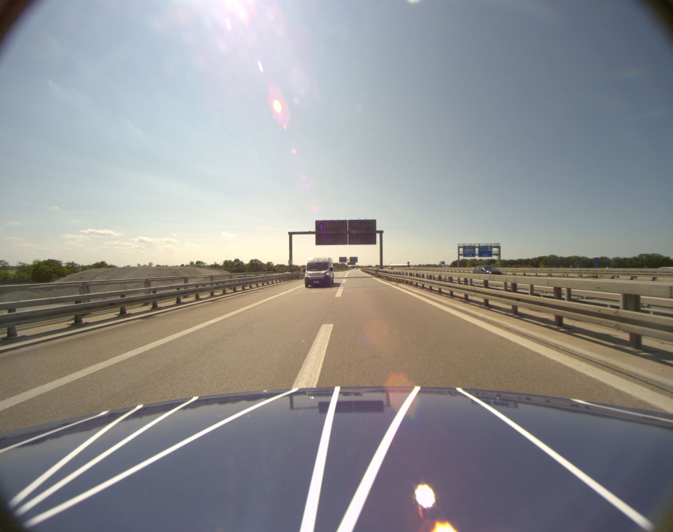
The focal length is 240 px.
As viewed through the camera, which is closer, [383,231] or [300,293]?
[300,293]

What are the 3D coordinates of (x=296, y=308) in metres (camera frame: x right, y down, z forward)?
(-1.68, 1.62, 9.66)

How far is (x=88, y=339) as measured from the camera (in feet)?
20.0

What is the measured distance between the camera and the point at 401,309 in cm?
887

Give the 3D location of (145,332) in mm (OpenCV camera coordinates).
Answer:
(-5390, 1795, 6631)

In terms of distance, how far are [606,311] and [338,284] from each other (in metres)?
18.1

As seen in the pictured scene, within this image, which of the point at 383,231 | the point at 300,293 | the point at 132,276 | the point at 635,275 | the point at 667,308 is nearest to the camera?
the point at 667,308

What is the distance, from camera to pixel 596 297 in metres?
4.03

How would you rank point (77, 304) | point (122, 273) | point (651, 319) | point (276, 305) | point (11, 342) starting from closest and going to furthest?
point (651, 319)
point (11, 342)
point (77, 304)
point (276, 305)
point (122, 273)

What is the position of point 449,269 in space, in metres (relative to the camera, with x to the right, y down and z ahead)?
(24.89, 0.12, 52.49)

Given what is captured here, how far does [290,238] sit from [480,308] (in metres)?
33.3

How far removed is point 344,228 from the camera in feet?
127

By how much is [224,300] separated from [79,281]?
93786 millimetres

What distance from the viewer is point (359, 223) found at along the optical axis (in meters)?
38.6

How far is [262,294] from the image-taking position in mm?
15757

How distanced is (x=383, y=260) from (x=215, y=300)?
28939 mm

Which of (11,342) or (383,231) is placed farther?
(383,231)

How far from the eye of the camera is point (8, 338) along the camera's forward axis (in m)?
5.45

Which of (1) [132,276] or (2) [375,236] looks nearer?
(2) [375,236]

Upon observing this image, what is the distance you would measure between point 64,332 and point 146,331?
2006 mm

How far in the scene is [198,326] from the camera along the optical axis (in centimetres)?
719

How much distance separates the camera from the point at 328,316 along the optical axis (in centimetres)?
807

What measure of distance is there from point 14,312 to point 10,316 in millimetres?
102
